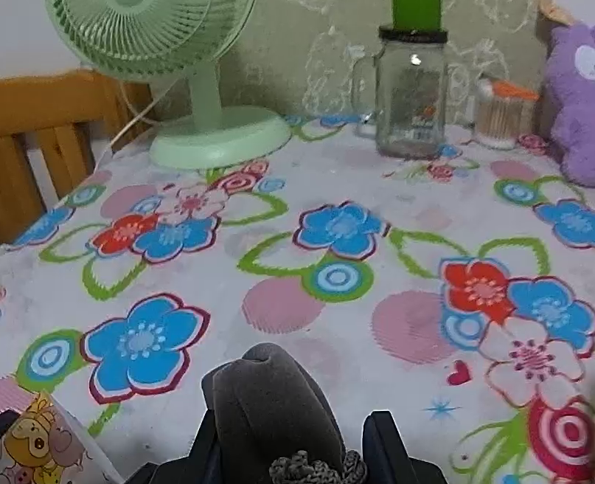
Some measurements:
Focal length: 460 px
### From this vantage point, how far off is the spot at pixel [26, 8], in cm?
58.4 centimetres.

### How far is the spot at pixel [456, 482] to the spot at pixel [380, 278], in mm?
155 millimetres.

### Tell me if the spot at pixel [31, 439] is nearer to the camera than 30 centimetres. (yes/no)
Yes.

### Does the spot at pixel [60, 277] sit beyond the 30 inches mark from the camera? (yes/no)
No.

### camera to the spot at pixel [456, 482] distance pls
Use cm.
17.9 centimetres.

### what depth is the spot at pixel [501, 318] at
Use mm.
267 millimetres.

